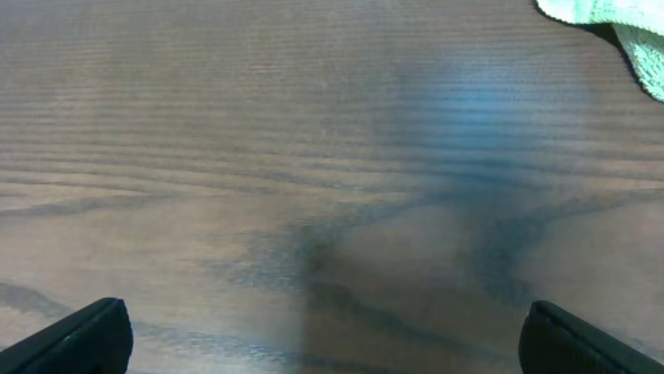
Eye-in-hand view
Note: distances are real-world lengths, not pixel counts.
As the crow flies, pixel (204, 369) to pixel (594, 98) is 23 cm.
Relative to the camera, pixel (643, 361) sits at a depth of 7 cm.
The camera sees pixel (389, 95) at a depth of 23 cm.
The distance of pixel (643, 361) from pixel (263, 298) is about 16 cm.
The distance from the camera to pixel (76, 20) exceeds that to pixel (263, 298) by 9 cm.
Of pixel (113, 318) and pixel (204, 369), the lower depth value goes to pixel (113, 318).
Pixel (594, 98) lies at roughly 21 cm from the camera.
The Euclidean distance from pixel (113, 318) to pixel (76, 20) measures 28 cm.
